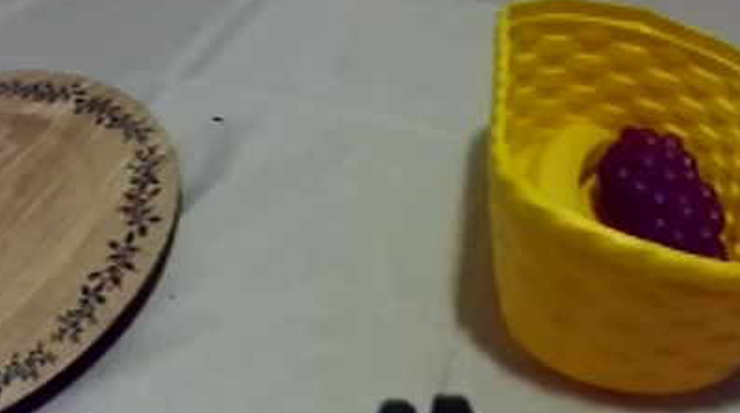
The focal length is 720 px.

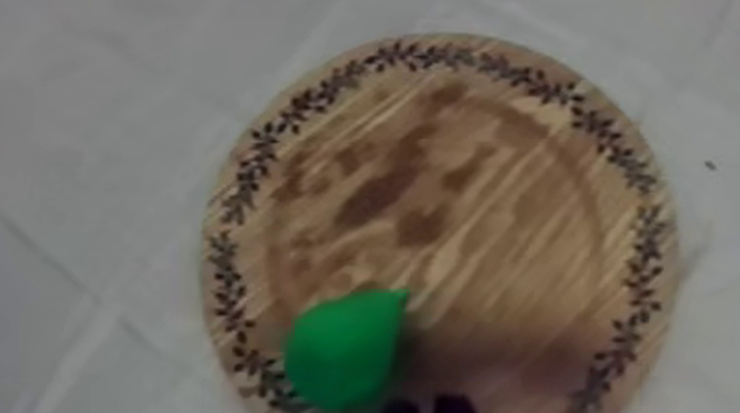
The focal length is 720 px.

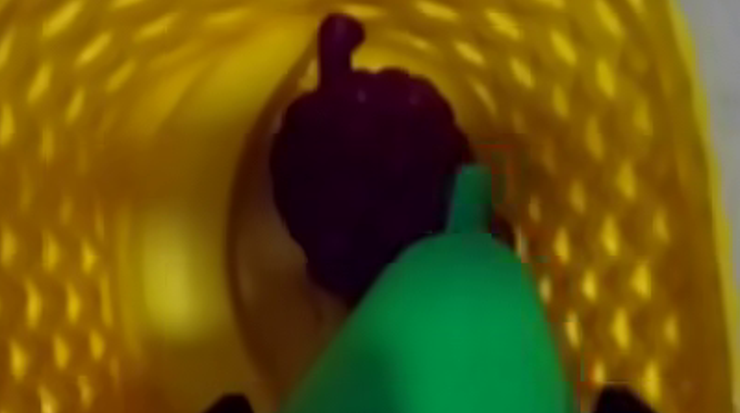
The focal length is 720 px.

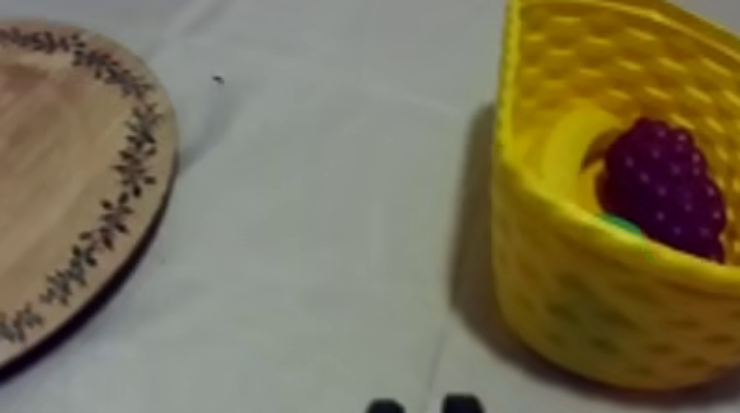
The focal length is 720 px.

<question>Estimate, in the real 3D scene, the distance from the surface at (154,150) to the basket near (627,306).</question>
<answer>10.0 inches.</answer>
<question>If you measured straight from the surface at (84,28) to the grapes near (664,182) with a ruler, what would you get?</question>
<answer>15.7 inches.</answer>
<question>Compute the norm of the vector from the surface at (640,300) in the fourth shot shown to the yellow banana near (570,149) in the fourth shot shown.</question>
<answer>6.6 inches.</answer>
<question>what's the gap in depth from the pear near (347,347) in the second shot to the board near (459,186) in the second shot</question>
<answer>3.2 inches.</answer>
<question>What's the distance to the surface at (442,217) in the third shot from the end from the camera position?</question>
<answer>18.0 inches.</answer>
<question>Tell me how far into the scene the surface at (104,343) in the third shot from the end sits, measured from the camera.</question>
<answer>18.4 inches.</answer>
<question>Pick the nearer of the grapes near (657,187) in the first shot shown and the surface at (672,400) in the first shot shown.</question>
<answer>The surface at (672,400) in the first shot shown.</answer>
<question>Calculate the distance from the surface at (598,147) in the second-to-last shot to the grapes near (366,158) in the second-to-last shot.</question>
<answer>2.7 inches.</answer>
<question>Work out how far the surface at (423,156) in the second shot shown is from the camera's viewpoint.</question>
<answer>18.7 inches.</answer>
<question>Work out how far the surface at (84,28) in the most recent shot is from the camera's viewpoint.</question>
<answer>18.8 inches.</answer>
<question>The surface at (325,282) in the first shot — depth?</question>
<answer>14.3 inches.</answer>
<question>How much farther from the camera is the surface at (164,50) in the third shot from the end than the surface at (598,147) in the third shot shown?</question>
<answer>13.3 inches.</answer>
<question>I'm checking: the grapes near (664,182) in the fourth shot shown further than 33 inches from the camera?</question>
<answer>Nope.</answer>
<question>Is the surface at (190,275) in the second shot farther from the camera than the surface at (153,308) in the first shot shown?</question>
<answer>Yep.</answer>
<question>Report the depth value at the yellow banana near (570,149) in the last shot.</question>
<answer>16.4 inches.</answer>
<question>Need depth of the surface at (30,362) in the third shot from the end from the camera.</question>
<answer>18.6 inches.</answer>
